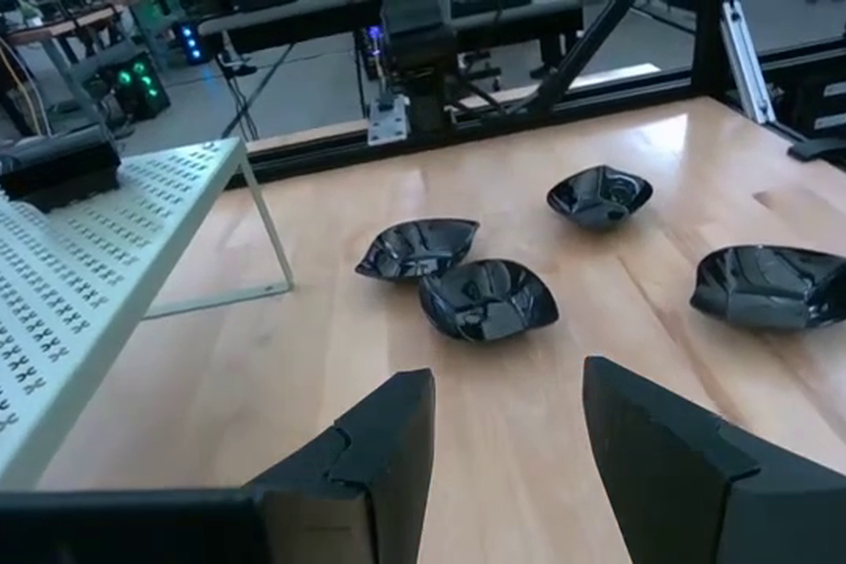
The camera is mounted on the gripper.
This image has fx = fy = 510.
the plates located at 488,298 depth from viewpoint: 35.8cm
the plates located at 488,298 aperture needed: 8.3cm
